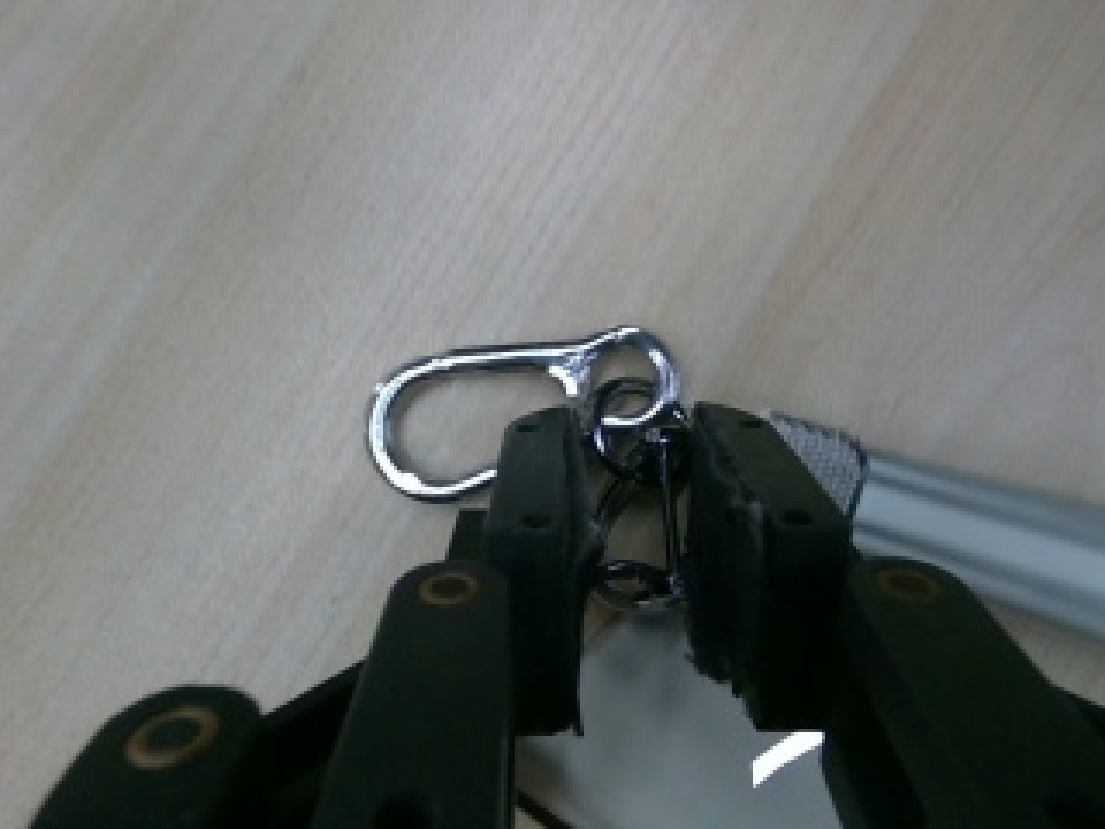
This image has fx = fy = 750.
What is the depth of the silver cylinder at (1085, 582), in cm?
11.8
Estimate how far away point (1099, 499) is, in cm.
11.6
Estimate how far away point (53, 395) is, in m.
0.114
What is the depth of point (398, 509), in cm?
11.4
